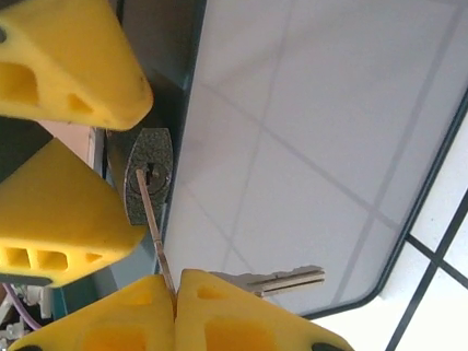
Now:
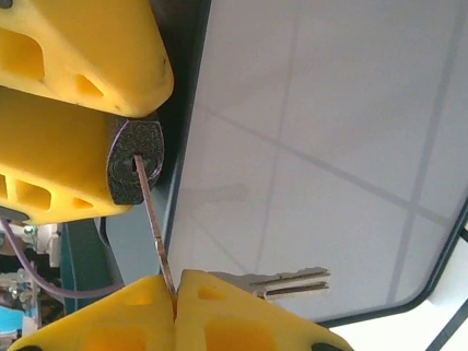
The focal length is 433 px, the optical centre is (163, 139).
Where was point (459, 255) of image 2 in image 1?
[405, 254]
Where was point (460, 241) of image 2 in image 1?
[406, 244]
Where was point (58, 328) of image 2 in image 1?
on the gripper
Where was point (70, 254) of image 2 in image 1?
[63, 300]
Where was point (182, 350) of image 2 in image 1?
on the gripper
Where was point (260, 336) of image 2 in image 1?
on the gripper
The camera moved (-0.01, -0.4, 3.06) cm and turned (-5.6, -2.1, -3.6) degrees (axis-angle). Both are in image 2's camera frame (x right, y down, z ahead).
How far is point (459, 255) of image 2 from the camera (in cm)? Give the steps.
Match in image 1: (405, 254)
Lens distortion: small
Corrected for the turn = (405, 254) rotated by (5.6, 2.1, 3.6) degrees = (414, 227)
Parallax in x = 414 - 459 = -45 px
Pixels from centre = 414 - 163 = 251 px
Depth = (focal length · move right - pixels from centre · move ahead) / parallax = (433 · (-0.01) - 251 · 3.06) / (-45) = (-4.33 - 768.06) / (-45) = -772.39 / (-45) = 17.2 cm
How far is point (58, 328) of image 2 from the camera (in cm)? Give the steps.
Match in image 1: it moves with the camera, so can't triangulate
Estimated depth ≈ 6.9 cm
